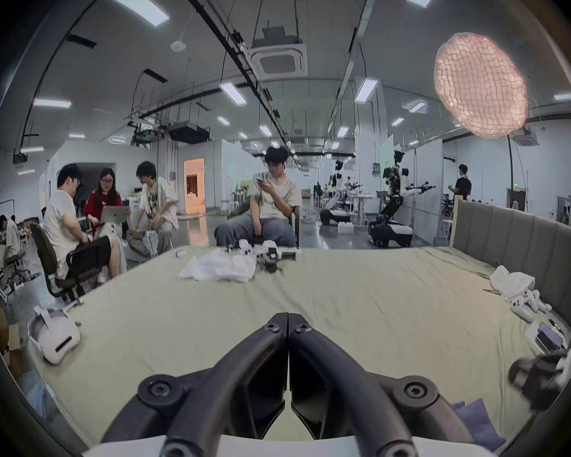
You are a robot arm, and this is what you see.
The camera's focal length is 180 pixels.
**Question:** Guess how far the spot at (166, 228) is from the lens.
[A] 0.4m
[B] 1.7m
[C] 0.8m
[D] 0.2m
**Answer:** [B]

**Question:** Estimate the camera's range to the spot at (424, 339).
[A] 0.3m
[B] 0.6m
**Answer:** [A]

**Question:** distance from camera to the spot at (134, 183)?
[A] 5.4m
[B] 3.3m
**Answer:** [A]

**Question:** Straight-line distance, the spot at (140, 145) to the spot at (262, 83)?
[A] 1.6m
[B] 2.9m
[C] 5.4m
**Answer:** [C]

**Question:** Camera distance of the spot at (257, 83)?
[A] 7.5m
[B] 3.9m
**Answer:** [B]

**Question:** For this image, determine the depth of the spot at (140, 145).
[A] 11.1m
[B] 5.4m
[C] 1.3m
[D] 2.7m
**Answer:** [B]

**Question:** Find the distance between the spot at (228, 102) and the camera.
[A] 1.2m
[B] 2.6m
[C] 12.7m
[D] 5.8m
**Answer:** [D]

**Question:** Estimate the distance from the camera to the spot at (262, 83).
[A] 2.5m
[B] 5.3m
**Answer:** [B]

